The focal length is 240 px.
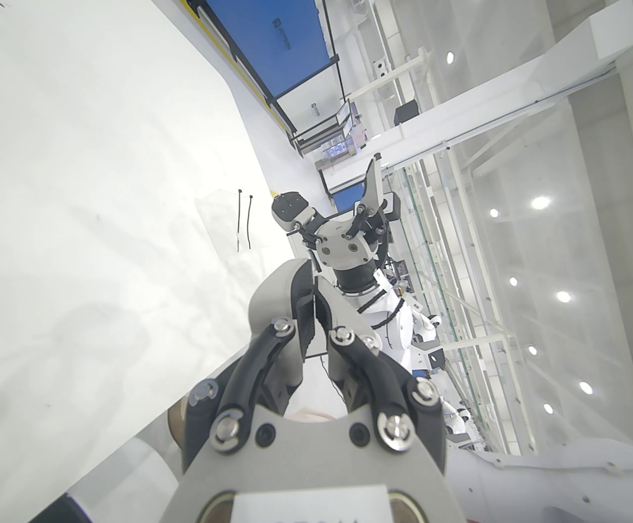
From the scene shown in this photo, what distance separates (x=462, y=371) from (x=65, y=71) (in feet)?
19.354

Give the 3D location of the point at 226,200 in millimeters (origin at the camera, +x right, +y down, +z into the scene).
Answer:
(-151, -132, 386)

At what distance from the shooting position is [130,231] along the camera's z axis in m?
0.215

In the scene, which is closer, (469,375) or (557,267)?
(557,267)

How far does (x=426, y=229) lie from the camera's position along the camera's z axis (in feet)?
15.045

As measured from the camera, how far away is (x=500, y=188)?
357.2 centimetres

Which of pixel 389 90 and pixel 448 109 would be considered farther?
pixel 389 90

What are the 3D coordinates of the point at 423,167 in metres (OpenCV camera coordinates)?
(2.198, -2.168, 4.415)

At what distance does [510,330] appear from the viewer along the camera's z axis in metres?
4.205

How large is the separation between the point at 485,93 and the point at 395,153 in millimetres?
1212

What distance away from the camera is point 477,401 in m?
4.439

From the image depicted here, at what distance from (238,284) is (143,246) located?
13.8cm

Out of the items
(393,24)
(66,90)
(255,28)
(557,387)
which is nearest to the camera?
(66,90)

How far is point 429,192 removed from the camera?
442.6 cm

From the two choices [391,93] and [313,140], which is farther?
[391,93]

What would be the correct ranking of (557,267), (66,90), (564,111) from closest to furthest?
(66,90), (564,111), (557,267)

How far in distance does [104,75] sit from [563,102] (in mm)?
4129

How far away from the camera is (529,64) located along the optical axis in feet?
7.928

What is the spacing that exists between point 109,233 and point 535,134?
4.386 m

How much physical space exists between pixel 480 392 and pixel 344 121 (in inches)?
218.80

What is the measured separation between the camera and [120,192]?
0.218 meters

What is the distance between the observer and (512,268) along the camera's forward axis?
3807mm

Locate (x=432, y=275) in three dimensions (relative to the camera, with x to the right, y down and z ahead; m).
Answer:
(2.534, -0.032, 4.698)
